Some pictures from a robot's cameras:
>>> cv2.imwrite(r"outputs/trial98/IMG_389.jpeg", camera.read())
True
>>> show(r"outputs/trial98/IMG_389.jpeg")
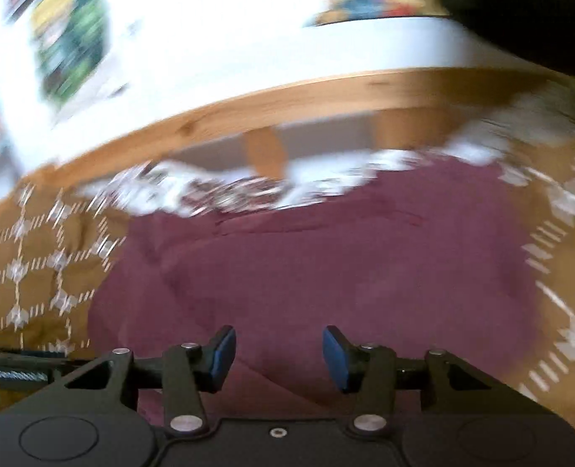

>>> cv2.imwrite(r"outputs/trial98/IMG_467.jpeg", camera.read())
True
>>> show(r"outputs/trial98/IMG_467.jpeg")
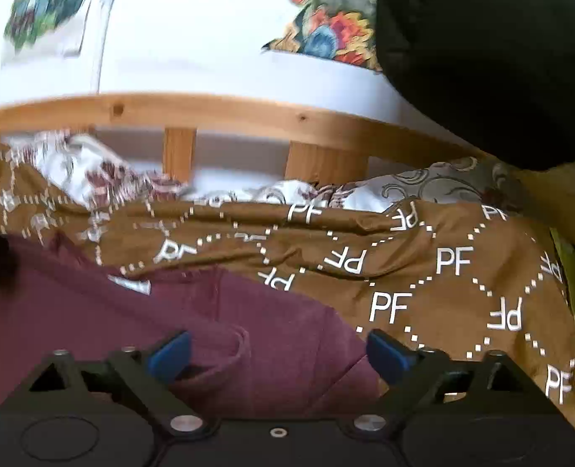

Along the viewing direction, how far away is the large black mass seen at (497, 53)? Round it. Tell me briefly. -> 17 centimetres, roughly.
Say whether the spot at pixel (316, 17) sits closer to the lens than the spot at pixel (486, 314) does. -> nope
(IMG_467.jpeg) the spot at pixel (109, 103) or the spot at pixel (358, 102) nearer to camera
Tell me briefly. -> Pretty sure it's the spot at pixel (109, 103).
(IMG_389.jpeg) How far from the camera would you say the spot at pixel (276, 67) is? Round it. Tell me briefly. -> 46 centimetres from the camera.
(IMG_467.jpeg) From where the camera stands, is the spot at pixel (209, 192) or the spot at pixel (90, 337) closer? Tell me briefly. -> the spot at pixel (90, 337)
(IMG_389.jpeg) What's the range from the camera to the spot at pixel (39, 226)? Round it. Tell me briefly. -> 36 centimetres or so.
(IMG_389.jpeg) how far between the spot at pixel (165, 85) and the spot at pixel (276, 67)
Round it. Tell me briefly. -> Looks like 20 centimetres.
